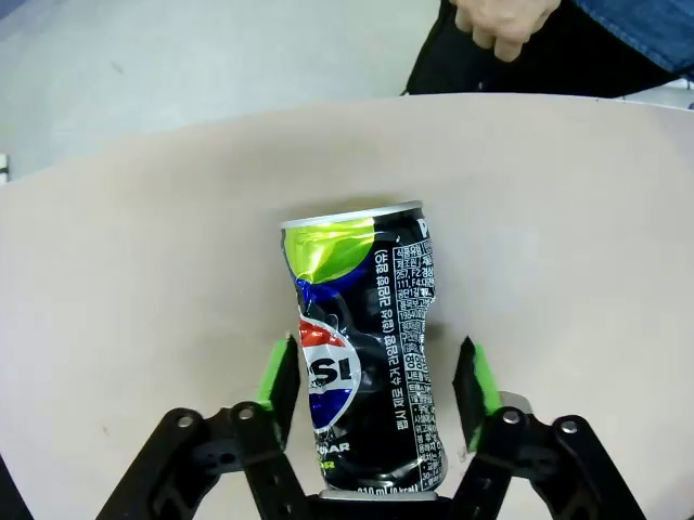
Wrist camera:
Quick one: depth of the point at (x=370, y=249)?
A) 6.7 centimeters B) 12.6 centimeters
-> B
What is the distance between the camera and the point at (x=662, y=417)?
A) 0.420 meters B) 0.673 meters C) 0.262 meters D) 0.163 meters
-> D
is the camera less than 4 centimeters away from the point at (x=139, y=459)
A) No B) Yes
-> A
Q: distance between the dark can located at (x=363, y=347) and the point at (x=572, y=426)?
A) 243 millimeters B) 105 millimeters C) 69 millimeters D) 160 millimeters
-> C
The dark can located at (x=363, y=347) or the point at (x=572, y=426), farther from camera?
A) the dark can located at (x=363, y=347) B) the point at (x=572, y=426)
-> A
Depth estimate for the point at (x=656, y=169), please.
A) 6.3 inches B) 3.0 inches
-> A
